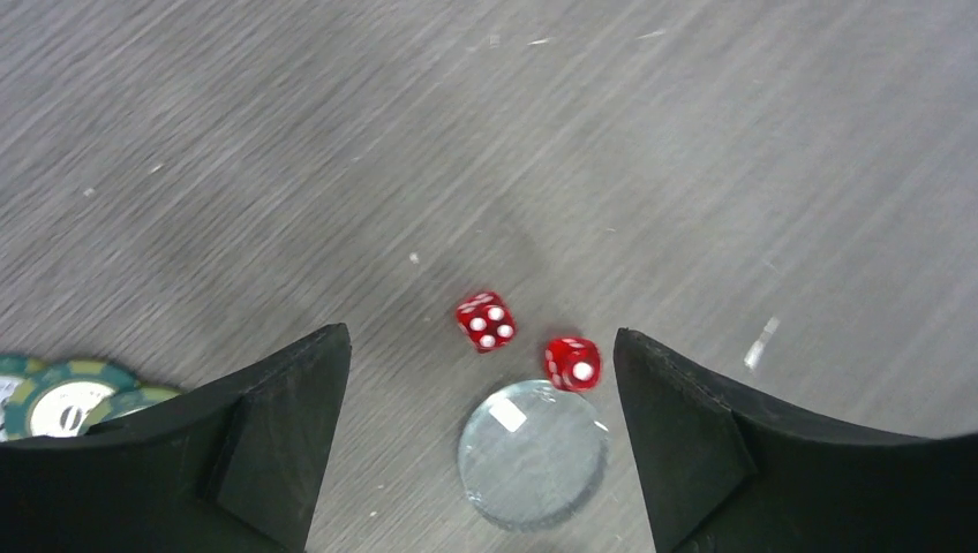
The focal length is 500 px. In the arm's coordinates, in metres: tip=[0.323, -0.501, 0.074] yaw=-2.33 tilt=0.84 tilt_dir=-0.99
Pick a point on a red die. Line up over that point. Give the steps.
Red die: at (483, 316)
Going straight down, the gripper lands at: (450, 318)
Error right in the image ≈ 0.011 m
Error up in the image ≈ 0.002 m
Image right, in the arm's axes = (cos(yaw), sin(yaw)) = (cos(-2.33), sin(-2.33)) = (-0.688, -0.725)
Image up, in the arm's axes = (-sin(yaw), cos(yaw)) = (0.725, -0.688)
Move = error right × image right + error up × image up = 0.011 × (-0.688, -0.725) + 0.002 × (0.725, -0.688) = (-0.006, -0.009) m
Goal = tip + move = (0.323, -0.501) + (-0.006, -0.009) = (0.317, -0.510) m
Length of the move = √((-0.006)² + (-0.009)²) = 0.011 m
Lined up before the move (within 0.02 m)? 0.011 < 0.02, so yes
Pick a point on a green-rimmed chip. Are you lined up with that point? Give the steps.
Green-rimmed chip: at (55, 396)
Going straight down, the gripper lands at: (450, 318)
Error right in the image ≈ -0.131 m
Error up in the image ≈ -0.021 m
Image right, in the arm's axes = (cos(yaw), sin(yaw)) = (cos(-2.33), sin(-2.33)) = (-0.688, -0.725)
Image up, in the arm's axes = (-sin(yaw), cos(yaw)) = (0.725, -0.688)
Move = error right × image right + error up × image up = -0.131 × (-0.688, -0.725) + (-0.021) × (0.725, -0.688) = (0.075, 0.109) m
Goal = tip + move = (0.323, -0.501) + (0.075, 0.109) = (0.398, -0.392) m
Length of the move = √(0.075² + 0.109²) = 0.132 m
Lined up (within 0.02 m)? 0.132 ≥ 0.02, so no
